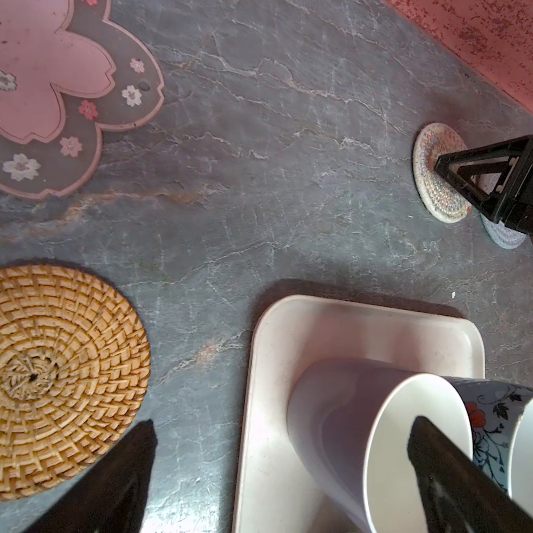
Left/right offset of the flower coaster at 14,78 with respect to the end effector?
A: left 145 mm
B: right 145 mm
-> A
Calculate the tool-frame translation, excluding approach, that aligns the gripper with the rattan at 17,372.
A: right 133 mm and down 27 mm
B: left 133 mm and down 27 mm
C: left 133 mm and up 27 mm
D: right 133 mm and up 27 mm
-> B
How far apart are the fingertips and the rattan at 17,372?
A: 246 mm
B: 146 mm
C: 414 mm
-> B
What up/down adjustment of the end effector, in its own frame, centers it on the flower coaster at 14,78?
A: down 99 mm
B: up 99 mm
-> B
